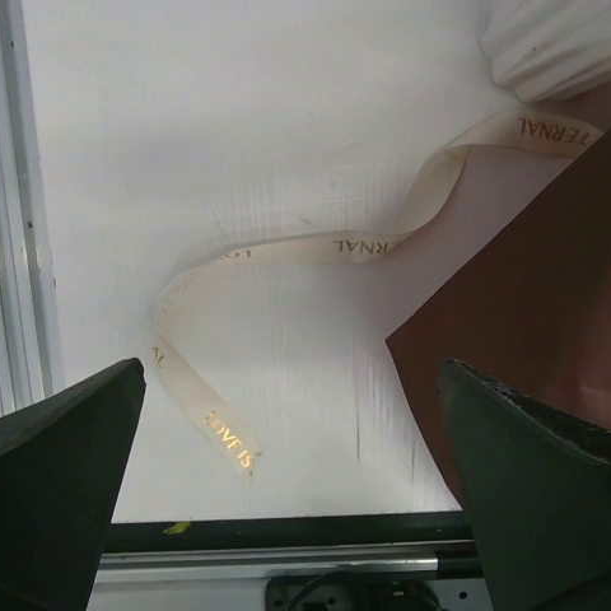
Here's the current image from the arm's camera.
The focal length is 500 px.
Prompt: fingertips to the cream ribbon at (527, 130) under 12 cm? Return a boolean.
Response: false

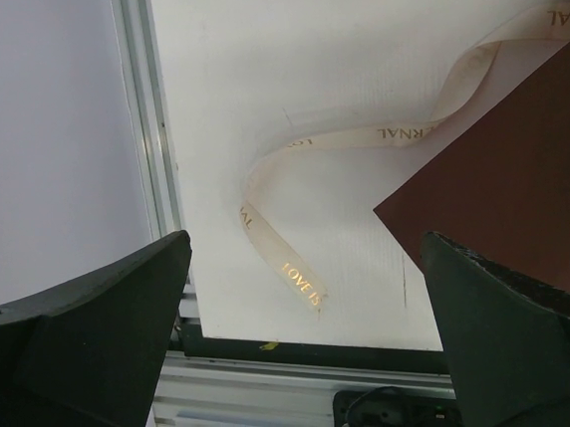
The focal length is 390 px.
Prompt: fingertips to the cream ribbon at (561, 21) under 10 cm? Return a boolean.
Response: false

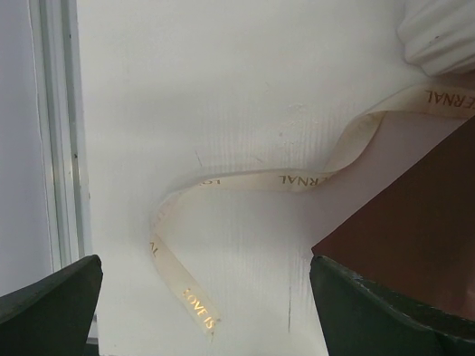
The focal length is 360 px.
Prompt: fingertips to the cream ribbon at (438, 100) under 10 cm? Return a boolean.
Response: false

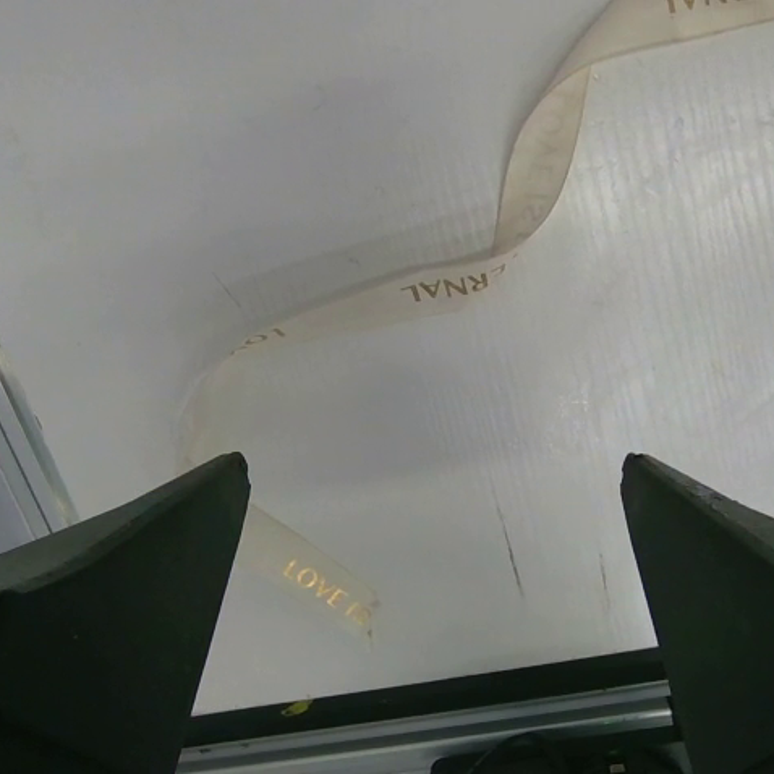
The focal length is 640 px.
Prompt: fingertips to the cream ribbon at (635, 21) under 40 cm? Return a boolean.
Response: true

